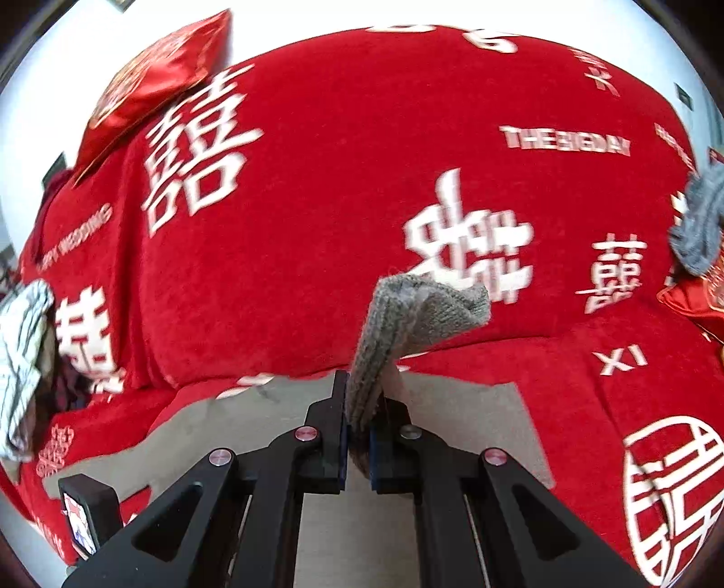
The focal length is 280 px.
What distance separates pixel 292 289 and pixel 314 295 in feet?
0.102

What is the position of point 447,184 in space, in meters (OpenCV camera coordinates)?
(0.118, -0.157, 0.317)

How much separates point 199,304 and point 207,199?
157 mm

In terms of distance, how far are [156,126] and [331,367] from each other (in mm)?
521

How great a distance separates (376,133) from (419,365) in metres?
0.333

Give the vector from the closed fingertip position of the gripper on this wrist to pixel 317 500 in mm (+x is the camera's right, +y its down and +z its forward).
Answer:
(-40, 166, 111)

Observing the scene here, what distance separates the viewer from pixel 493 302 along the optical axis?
350mm

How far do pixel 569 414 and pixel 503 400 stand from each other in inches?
3.92

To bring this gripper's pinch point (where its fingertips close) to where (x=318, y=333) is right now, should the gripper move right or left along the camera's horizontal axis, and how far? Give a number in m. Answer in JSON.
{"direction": "left", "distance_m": 0.052}

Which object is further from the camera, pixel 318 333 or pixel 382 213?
pixel 318 333

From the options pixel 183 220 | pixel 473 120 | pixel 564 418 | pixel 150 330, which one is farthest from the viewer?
pixel 150 330

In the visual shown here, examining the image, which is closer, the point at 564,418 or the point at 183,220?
the point at 564,418

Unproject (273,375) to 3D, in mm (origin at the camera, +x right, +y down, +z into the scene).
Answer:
(-133, 110, 431)

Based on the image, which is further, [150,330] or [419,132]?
[150,330]

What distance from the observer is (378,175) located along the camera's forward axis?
12.52 inches

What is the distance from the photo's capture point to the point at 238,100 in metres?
0.293

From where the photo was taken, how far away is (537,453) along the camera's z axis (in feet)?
0.735

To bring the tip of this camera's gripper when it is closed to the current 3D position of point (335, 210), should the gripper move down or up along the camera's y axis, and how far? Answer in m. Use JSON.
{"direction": "up", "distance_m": 0.158}

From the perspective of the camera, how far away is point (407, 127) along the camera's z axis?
0.302 metres

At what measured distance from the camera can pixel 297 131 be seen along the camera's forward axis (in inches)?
12.09

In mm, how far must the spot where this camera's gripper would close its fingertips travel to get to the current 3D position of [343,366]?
299

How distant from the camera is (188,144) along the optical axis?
1.035 feet

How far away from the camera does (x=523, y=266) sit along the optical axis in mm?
338

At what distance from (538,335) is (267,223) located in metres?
0.462

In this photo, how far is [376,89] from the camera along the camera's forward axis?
0.944 feet

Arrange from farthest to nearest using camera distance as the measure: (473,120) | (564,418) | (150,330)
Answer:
1. (150,330)
2. (473,120)
3. (564,418)

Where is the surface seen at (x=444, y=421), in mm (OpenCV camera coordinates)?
(105, 133, 294)
